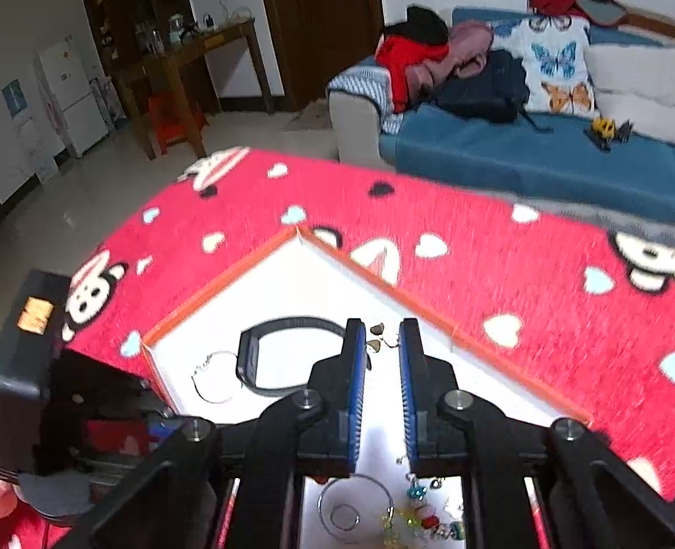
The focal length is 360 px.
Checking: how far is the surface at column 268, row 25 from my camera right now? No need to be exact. Roughly 200 centimetres from the viewpoint.
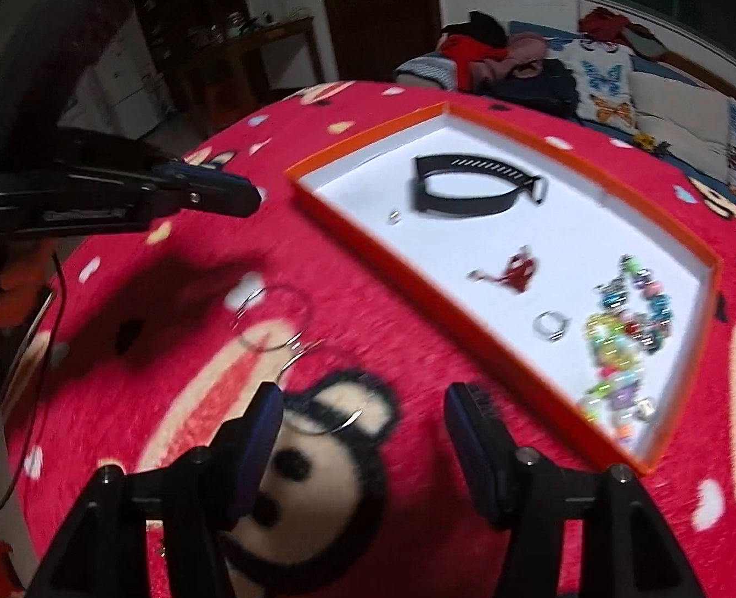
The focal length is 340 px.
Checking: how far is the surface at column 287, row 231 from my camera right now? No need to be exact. Roughly 25 centimetres from the viewpoint.
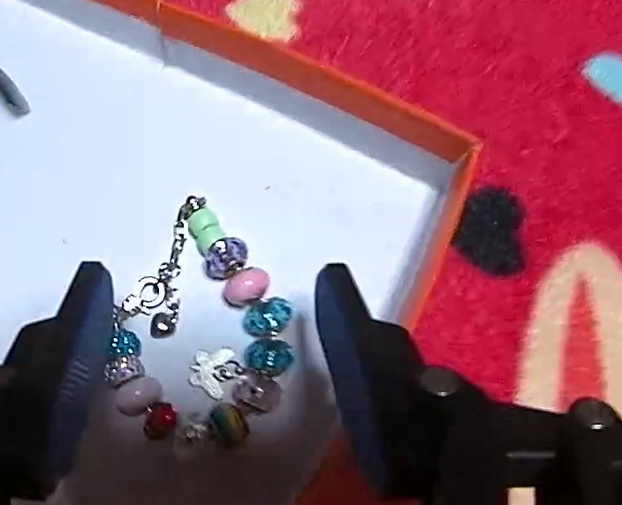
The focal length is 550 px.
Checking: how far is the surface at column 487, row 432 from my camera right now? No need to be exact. Roughly 8 centimetres from the viewpoint.
